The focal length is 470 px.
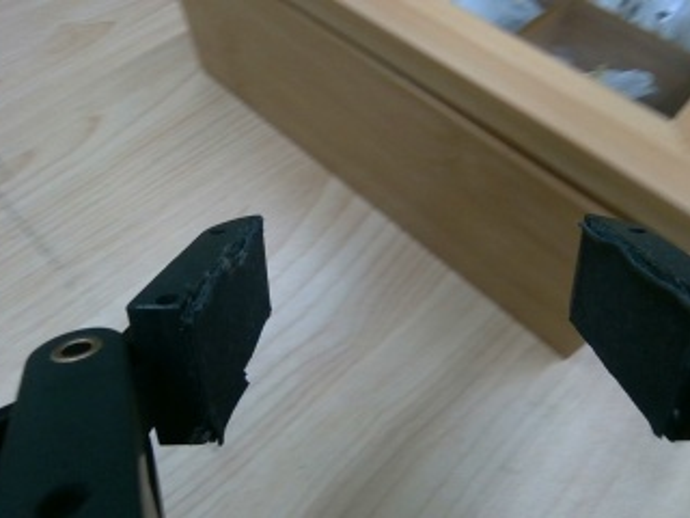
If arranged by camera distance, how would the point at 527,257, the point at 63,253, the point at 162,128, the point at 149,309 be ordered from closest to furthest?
1. the point at 149,309
2. the point at 527,257
3. the point at 63,253
4. the point at 162,128

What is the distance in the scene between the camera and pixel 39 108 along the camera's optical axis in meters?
0.24

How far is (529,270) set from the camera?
15.3cm

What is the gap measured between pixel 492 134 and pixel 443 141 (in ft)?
0.07

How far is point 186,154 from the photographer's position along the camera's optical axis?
0.23m

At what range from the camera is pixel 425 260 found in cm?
19.4

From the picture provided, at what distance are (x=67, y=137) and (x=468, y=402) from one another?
0.22 m

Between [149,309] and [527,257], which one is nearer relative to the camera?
[149,309]

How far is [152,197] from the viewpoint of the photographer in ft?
0.70

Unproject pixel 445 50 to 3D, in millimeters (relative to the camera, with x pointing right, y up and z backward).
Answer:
(28, 57, -127)

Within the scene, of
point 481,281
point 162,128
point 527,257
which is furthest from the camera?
point 162,128

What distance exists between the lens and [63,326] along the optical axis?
18.5 centimetres

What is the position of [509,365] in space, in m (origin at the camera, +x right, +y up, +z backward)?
(0.062, -0.040, -0.171)

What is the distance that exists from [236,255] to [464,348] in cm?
11.2

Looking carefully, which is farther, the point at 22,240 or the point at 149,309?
the point at 22,240

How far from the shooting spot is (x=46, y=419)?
0.196ft

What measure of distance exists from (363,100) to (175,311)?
0.381 feet

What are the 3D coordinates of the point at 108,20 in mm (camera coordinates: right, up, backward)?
(-134, 136, -280)

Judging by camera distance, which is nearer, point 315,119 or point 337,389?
point 337,389

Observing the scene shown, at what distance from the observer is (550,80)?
120 mm

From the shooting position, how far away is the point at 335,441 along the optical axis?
16.1 cm

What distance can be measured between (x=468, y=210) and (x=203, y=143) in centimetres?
13.6

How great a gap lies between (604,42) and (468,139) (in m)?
0.08
